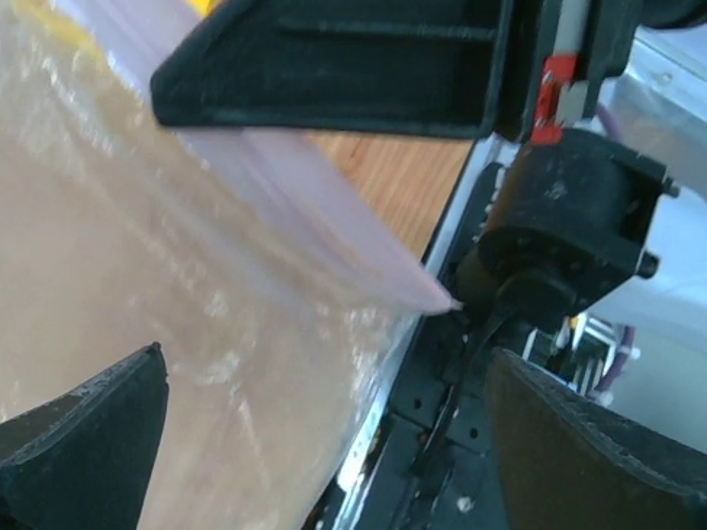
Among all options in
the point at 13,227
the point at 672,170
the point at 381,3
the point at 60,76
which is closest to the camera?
the point at 381,3

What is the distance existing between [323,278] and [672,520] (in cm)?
33.2

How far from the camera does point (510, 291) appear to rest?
1.039 feet

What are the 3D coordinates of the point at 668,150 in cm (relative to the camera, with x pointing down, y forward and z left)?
(-9.4, 52.5, -25.8)

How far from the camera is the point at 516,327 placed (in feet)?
1.283

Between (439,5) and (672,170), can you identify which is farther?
(672,170)

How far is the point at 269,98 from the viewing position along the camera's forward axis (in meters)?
0.148

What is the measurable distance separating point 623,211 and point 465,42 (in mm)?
188

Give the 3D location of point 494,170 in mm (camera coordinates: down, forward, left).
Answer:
(-68, 462, -102)

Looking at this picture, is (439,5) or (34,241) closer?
(439,5)

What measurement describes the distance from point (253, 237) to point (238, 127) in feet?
0.804

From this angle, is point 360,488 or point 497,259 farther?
point 360,488

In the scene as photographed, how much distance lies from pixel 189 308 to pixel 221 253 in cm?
4.0

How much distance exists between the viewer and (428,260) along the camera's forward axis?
423 mm

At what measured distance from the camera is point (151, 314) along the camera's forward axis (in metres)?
0.358

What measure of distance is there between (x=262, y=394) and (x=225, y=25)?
0.845ft

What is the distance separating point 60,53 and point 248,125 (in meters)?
0.312

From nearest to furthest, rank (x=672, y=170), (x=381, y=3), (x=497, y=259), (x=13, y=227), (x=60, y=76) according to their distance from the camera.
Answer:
(x=381, y=3), (x=497, y=259), (x=13, y=227), (x=60, y=76), (x=672, y=170)

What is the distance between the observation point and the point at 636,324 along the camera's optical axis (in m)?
0.331

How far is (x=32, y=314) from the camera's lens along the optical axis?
0.338m

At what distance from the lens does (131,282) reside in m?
0.361

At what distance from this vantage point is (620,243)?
29.0cm

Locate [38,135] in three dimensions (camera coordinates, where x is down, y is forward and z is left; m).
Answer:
(-0.078, 0.374, 0.190)
